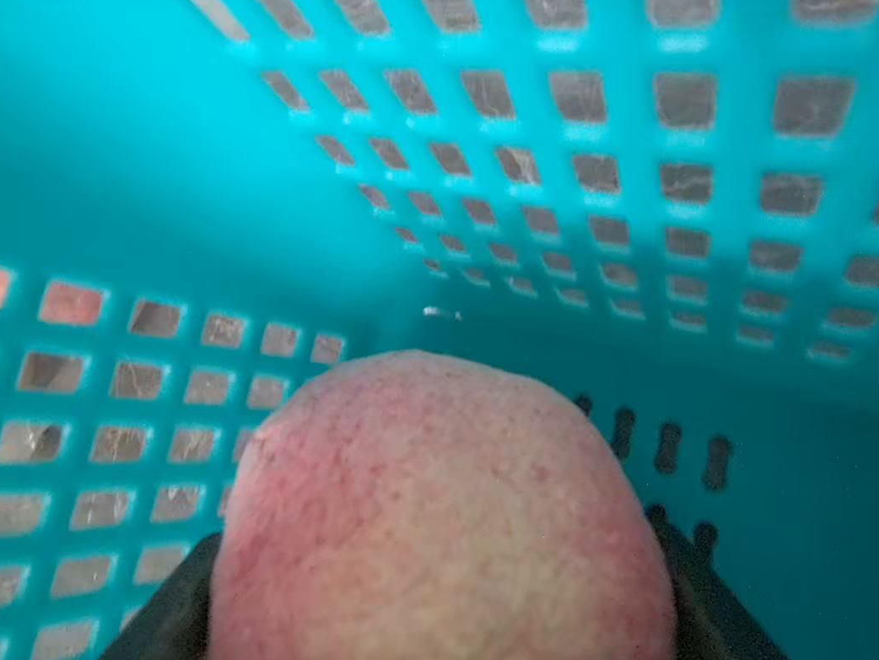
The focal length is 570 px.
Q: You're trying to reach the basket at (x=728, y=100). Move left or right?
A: I'd say right.
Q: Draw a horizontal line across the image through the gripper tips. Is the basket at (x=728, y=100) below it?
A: No.
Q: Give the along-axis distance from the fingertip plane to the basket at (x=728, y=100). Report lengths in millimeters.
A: Approximately 9 mm.
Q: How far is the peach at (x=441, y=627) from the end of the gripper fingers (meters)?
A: About 0.027 m from the peach at (x=441, y=627).
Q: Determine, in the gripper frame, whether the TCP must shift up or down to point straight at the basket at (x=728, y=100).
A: Go up.
